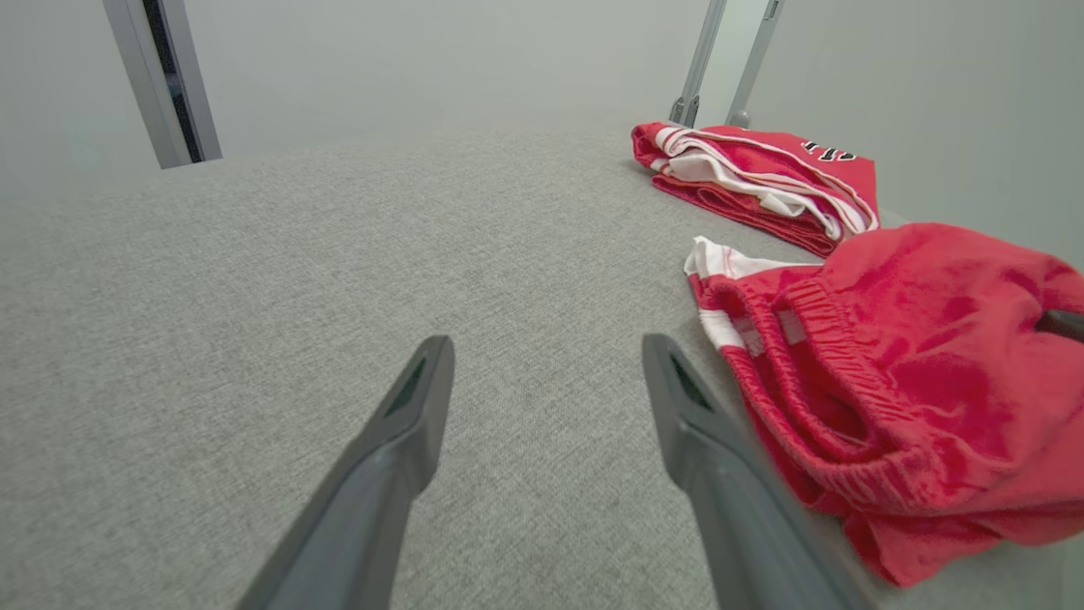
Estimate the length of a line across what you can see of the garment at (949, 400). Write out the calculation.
True size ≈ 12.5 cm
Edge pixels: (897, 229), (993, 543)
Size in the image = √((993 − 897)² + (543 − 229)²) = 328 px
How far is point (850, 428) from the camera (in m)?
0.157
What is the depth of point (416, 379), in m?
0.090
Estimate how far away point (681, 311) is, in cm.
22.4
